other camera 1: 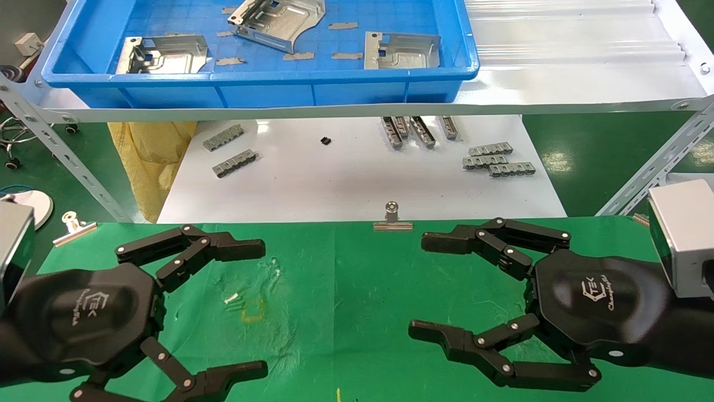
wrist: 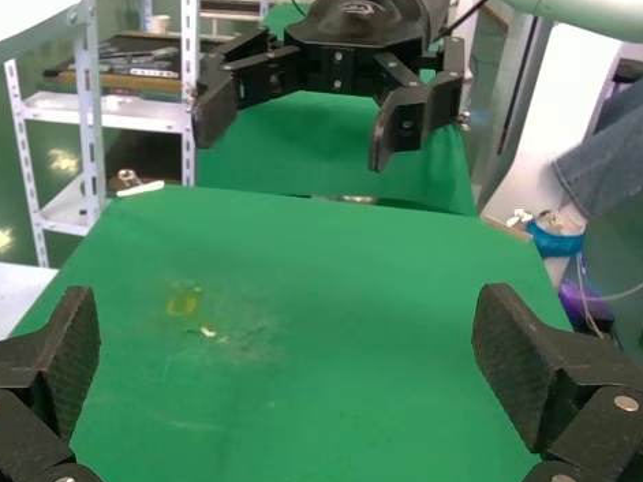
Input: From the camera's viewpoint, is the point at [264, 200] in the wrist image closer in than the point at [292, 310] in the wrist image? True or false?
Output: false
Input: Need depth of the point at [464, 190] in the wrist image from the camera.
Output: I'd estimate 113.5 centimeters.
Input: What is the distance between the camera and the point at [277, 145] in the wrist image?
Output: Close to 118.8 centimeters.
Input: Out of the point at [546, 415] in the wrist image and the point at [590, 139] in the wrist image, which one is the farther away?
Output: I'd go with the point at [590, 139] in the wrist image.
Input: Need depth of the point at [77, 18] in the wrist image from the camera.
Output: Its depth is about 63.0 centimeters.
